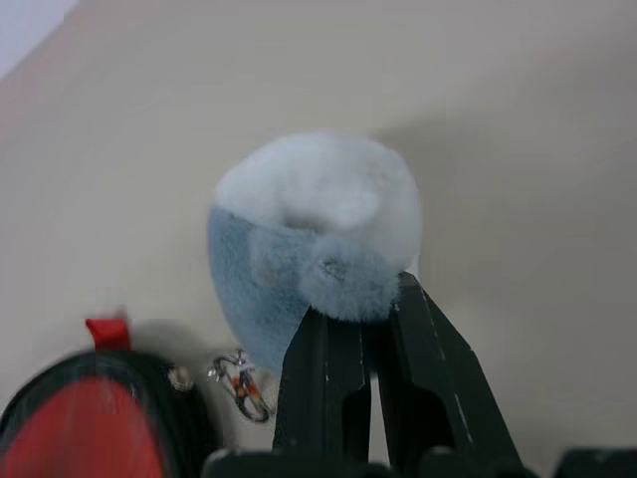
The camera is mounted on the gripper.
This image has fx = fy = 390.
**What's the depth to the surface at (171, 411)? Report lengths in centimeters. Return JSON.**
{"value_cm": 15.5}

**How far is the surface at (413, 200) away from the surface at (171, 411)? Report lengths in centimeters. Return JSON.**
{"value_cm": 12.5}

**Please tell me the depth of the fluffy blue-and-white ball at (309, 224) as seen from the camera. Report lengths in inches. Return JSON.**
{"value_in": 3.5}

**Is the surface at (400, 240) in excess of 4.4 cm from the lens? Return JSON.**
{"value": true}

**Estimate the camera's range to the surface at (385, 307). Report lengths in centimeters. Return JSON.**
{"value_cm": 7.1}

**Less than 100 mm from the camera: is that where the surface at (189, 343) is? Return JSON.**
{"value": false}

